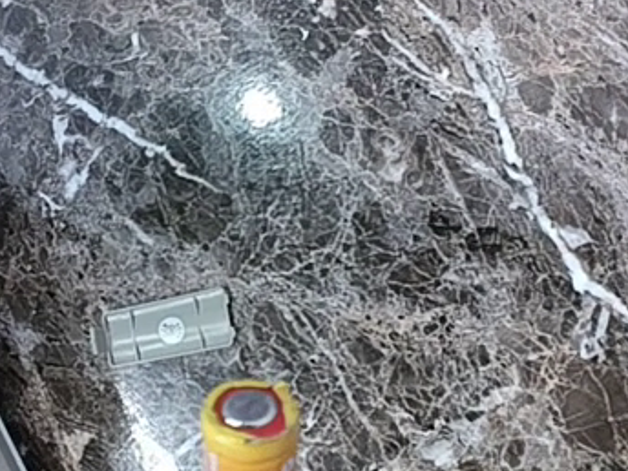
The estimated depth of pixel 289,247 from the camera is 247mm.
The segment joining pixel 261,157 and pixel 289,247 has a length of 39mm.
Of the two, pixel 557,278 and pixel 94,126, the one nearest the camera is pixel 557,278.
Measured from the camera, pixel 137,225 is 259mm away.
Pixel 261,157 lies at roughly 256mm from the camera.
